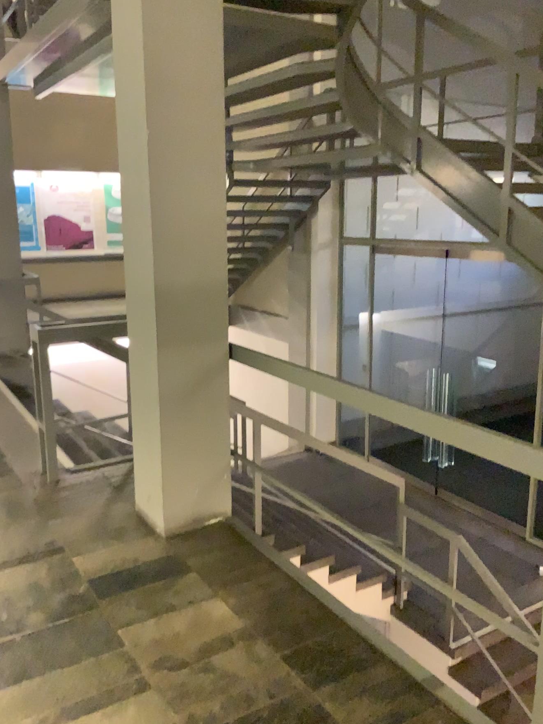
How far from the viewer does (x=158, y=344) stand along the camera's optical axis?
3.03m

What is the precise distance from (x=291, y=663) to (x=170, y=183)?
1.98m

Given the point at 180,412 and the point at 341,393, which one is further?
the point at 180,412

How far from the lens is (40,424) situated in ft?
12.8

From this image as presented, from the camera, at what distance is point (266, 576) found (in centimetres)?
278

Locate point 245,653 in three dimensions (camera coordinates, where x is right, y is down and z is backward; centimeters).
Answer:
(-9, 101, -231)

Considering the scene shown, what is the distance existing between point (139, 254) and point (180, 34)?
37.5 inches

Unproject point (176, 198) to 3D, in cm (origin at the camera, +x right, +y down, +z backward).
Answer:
(-42, -72, -289)

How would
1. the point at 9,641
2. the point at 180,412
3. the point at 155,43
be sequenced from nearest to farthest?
the point at 9,641
the point at 155,43
the point at 180,412

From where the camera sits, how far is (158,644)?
2.36m

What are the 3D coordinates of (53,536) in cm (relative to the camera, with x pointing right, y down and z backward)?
(-103, 82, -313)

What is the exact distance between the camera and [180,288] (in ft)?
9.75

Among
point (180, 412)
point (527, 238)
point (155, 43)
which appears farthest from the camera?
point (527, 238)

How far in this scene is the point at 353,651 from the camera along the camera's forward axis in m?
2.33

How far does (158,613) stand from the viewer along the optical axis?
2.54 meters

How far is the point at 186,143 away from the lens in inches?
112

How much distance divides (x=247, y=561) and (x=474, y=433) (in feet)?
4.48

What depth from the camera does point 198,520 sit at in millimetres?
3240

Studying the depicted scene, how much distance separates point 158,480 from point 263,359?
2.54ft

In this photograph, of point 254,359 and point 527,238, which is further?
point 527,238

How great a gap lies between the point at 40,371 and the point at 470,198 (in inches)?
120

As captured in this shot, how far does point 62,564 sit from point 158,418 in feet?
2.46

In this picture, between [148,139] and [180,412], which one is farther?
[180,412]
